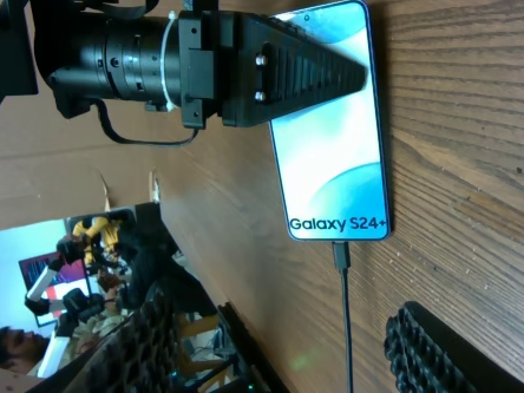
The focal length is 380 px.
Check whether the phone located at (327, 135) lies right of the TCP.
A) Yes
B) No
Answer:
A
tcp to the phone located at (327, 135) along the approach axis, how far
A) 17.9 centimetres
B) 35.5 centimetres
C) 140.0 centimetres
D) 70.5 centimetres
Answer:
A
